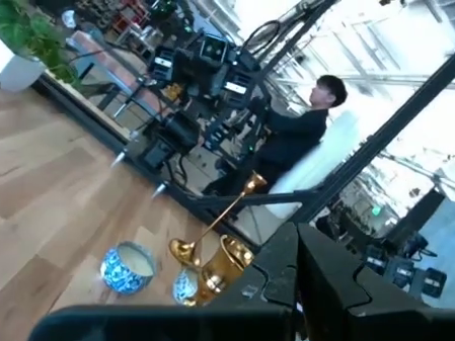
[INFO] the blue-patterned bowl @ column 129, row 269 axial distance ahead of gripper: 22.4 centimetres
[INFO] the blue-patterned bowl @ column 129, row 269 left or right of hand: left
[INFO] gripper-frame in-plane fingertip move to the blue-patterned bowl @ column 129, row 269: 16.5 centimetres to the left, then 16.5 centimetres down
